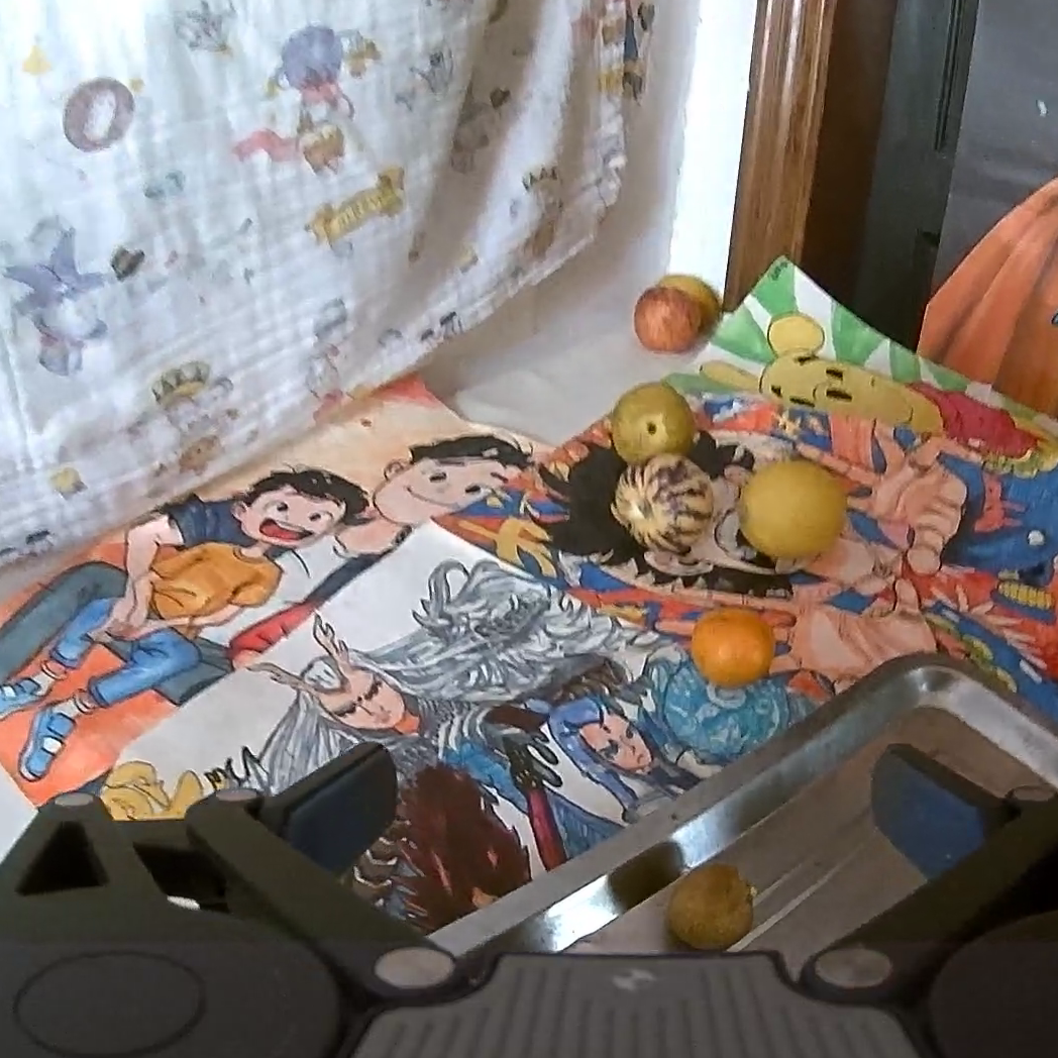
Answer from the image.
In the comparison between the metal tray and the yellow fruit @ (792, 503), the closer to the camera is the metal tray.
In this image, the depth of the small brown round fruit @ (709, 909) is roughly 21cm.
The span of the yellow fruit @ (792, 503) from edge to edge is 6cm.
